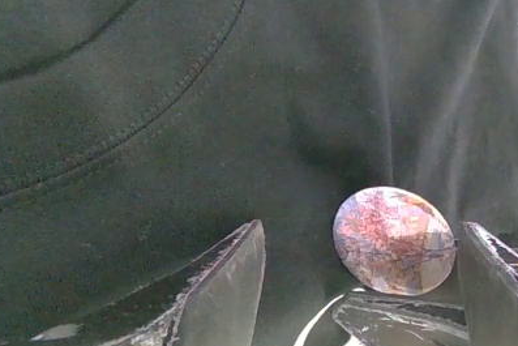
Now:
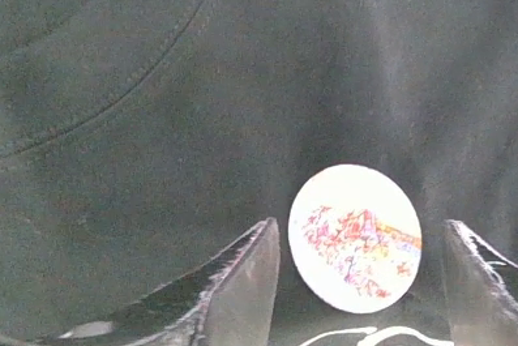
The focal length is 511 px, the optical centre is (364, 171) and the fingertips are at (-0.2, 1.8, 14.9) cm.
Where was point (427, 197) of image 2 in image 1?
[408, 179]
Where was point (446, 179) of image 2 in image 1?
[419, 162]
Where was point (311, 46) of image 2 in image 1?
[326, 53]
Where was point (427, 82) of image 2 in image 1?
[405, 83]
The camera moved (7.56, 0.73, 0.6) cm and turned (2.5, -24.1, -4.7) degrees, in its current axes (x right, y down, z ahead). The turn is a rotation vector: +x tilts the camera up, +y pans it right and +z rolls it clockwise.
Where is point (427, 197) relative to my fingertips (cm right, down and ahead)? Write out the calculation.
In image 1: (408, 179)
Lens distortion: small
Without the rotation = (408, 179) rotated by (-2.5, 24.1, 4.7) degrees = (646, 218)
Disparity in x = 646 - 427 = 219 px
Pixels from centre = 646 - 364 = 282 px
Depth = (focal length × move right - pixels from centre × move ahead) / disparity = (511 × 7.56 - 282 × 0.6) / 219 = (3863.16 - 169.2) / 219 = 3693.96 / 219 = 16.9 cm
Right of the camera = (x - centre x) × depth / focal length = (427 - 364) × 16.9 / 511 = 2.1 cm
Down from the camera = (y - centre y) × depth / focal length = (197 - 171) × 16.9 / 511 = 0.9 cm
Offset = (right, down, depth) - fingertips = (2.1, 0.9, 16.9) - (-0.2, 1.8, 14.9) = (2.3, -0.9, 2.0) cm
Between the fingers? no
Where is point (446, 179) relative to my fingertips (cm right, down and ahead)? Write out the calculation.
In image 1: (419, 162)
Lens distortion: small
Without the rotation = (419, 162) rotated by (-2.5, 24.1, 4.7) degrees = (661, 200)
Disparity in x = 661 - 446 = 215 px
Pixels from centre = 661 - 364 = 297 px
Depth = (focal length × move right - pixels from centre × move ahead) / disparity = (511 × 7.56 - 297 × 0.6) / 215 = (3863.16 - 178.2) / 215 = 3684.96 / 215 = 17.1 cm
Right of the camera = (x - centre x) × depth / focal length = (446 - 364) × 17.1 / 511 = 2.7 cm
Down from the camera = (y - centre y) × depth / focal length = (179 - 171) × 17.1 / 511 = 0.3 cm
Offset = (right, down, depth) - fingertips = (2.7, 0.3, 17.1) - (-0.2, 1.8, 14.9) = (2.9, -1.5, 2.2) cm
Between the fingers? no
